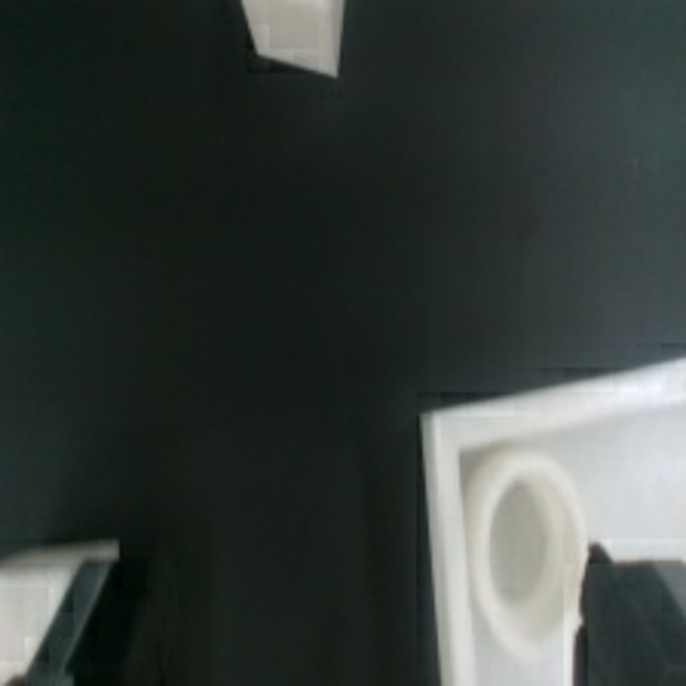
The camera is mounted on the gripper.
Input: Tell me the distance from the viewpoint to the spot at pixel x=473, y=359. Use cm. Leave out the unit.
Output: 17.1
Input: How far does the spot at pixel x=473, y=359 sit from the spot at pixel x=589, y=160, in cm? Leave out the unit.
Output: 5.8
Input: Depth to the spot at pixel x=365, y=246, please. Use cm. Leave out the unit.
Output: 17.5
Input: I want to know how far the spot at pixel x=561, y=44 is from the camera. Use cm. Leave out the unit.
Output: 17.8
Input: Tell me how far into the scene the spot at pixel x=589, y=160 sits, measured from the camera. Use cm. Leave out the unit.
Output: 17.4
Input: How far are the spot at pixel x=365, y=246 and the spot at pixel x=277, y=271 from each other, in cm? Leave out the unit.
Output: 3.3
